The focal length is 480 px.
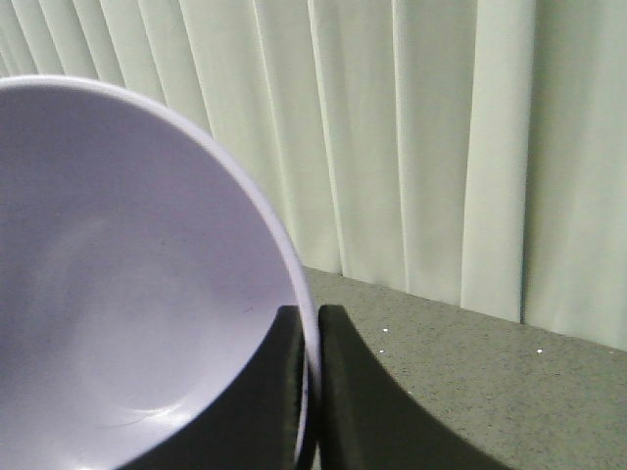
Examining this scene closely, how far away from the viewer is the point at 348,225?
2.794 ft

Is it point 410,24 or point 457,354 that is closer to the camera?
point 410,24

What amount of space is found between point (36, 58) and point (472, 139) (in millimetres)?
990

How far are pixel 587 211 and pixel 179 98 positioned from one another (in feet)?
2.425

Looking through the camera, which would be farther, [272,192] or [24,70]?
[24,70]

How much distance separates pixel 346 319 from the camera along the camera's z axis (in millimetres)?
107

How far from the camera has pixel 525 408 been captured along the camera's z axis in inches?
23.36

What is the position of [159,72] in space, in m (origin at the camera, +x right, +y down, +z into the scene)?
(-0.299, -0.288, 0.951)

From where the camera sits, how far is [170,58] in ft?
3.010

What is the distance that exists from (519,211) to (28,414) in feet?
2.010

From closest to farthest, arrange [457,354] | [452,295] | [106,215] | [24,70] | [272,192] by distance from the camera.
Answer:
[106,215] → [457,354] → [452,295] → [272,192] → [24,70]

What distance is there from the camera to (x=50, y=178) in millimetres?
152

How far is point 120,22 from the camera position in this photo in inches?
36.89

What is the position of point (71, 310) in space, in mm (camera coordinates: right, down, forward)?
(-85, 32, 171)

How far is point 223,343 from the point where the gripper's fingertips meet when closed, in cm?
5.6

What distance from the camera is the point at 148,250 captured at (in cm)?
16.9

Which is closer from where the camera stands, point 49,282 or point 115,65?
point 49,282

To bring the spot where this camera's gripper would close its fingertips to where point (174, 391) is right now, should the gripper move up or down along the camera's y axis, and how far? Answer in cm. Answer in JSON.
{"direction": "down", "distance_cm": 2.9}

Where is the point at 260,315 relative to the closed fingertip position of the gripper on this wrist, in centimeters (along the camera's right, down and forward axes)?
(-1.7, 0.1, 3.5)

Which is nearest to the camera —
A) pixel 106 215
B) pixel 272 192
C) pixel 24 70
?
pixel 106 215

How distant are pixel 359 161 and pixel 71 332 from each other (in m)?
0.648

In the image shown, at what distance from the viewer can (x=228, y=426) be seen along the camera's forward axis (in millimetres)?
68

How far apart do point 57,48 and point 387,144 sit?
776 millimetres

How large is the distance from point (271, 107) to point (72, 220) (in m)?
0.692

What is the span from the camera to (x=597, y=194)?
0.605 meters

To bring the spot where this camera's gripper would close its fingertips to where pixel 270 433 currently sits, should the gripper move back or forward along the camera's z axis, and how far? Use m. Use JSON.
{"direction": "back", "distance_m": 0.054}

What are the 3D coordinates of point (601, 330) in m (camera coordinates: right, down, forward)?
(0.395, 0.152, 0.666)
